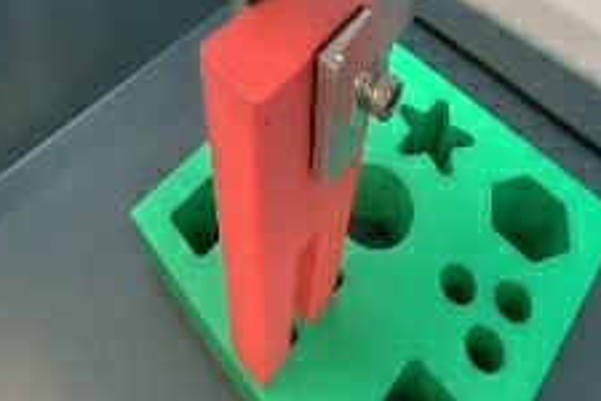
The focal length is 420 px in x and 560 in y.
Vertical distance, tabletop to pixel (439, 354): 0.048 metres
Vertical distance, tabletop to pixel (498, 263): 0.049 metres
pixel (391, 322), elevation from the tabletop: 0.049 metres
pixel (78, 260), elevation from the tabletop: 0.000 metres
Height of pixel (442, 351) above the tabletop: 0.048 metres
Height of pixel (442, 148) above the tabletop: 0.028 metres
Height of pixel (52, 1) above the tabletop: 0.076 metres
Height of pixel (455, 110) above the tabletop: 0.049 metres
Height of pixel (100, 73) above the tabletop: 0.016 metres
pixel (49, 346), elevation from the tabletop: 0.000 metres
